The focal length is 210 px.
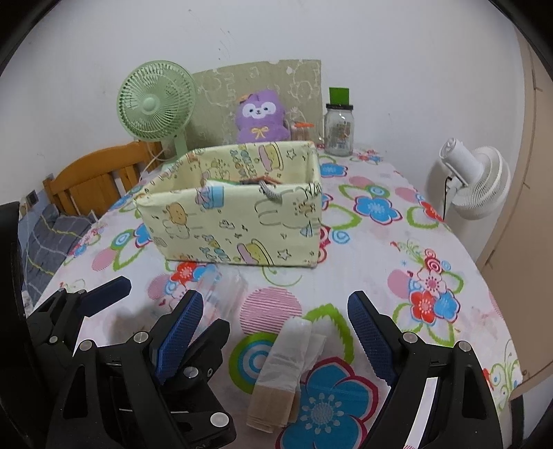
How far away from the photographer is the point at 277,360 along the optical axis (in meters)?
0.14

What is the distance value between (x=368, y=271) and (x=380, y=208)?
141mm

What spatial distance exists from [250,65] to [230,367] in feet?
2.31

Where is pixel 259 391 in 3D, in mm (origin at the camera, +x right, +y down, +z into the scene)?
(-11, 112, 123)

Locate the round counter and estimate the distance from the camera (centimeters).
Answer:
[397,276], 20.4 centimeters

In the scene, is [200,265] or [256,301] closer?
[256,301]

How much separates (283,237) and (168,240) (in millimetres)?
128

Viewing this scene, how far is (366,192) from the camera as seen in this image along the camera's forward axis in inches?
13.96

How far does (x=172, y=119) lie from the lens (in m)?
0.41

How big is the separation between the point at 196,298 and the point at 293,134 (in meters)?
0.55

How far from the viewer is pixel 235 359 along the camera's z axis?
0.15m

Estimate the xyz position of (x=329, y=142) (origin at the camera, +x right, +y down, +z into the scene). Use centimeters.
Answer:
(14.4, -24.7, 50.6)

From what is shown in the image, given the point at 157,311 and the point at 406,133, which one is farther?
the point at 406,133

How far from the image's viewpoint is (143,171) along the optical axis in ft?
2.26

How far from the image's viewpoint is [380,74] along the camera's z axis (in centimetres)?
45.7

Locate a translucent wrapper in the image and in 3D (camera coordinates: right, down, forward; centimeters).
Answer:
(290, 370), at (1.1, 9.6, 13.2)

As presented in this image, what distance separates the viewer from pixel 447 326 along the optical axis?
0.475 feet

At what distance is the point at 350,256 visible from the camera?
237 mm

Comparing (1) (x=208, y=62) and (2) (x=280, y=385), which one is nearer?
(2) (x=280, y=385)
